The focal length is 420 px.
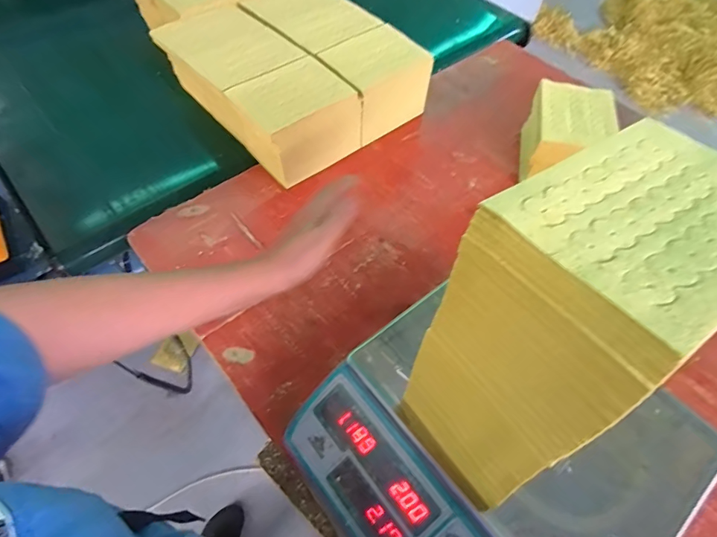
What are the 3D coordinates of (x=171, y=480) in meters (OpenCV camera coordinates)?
(-0.536, 0.609, 1.218)

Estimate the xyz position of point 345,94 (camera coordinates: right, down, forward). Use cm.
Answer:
(-1.9, -26.5, 64.5)

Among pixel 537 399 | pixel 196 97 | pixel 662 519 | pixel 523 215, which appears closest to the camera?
pixel 523 215

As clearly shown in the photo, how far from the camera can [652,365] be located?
0.592 ft

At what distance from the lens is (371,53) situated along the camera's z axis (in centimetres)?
70.7

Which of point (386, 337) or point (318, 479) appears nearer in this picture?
point (318, 479)

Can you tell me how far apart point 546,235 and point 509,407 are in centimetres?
12.6

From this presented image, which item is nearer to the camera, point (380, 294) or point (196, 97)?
point (380, 294)

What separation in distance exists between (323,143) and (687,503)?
24.18 inches

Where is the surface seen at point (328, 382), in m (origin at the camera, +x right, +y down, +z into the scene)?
(-0.031, 0.119, 0.442)

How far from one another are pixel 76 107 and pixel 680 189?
3.304 ft

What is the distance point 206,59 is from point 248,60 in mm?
83

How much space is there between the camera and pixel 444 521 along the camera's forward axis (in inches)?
14.67

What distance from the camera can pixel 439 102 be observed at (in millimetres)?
838

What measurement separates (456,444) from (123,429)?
125.2 cm

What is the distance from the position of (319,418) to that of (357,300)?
0.185 m

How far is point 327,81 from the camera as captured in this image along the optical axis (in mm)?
655

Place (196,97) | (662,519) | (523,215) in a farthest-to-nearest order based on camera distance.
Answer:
(196,97)
(662,519)
(523,215)

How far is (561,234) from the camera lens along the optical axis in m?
0.218

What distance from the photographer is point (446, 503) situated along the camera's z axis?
0.377 meters

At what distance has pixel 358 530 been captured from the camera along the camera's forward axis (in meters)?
0.399

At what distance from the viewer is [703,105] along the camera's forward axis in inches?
86.48
